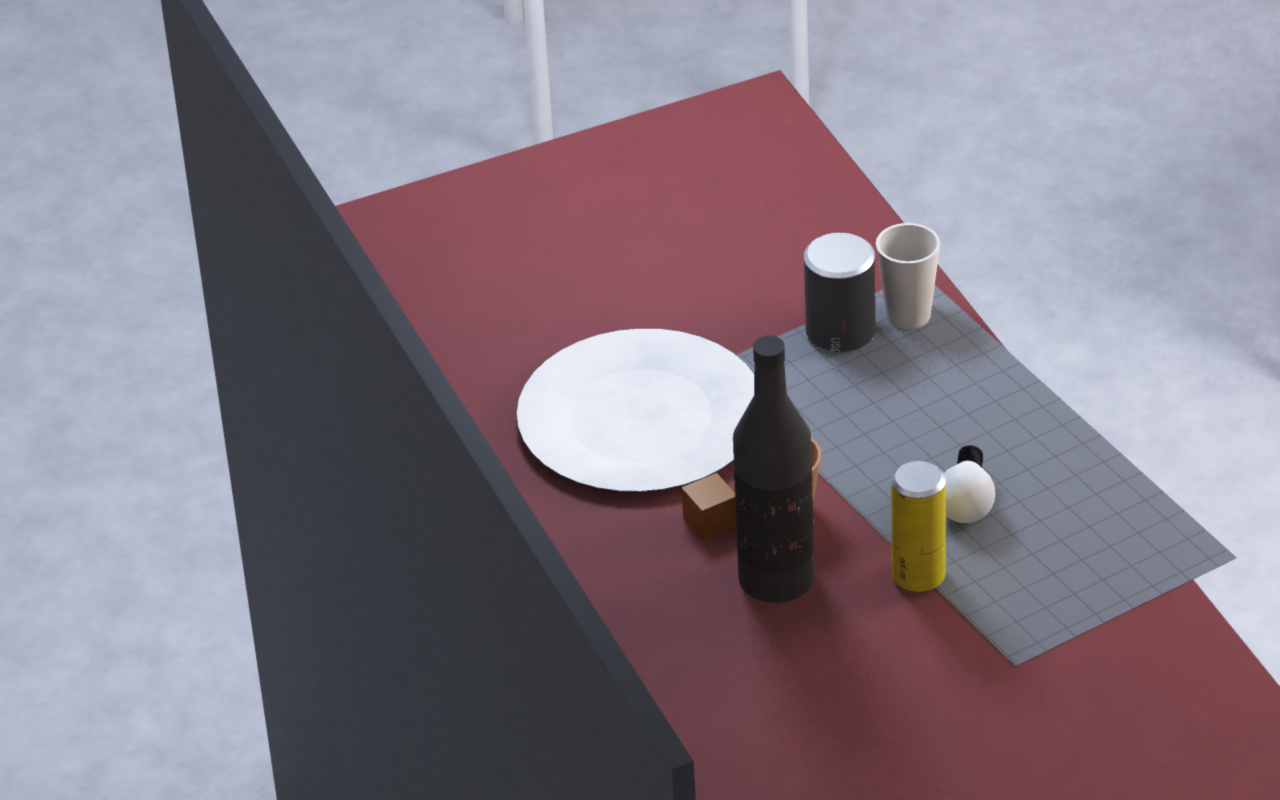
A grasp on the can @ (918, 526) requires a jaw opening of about 0.05 meters.
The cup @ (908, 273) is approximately 0.06 meters in width.
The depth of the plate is 4.45 meters.
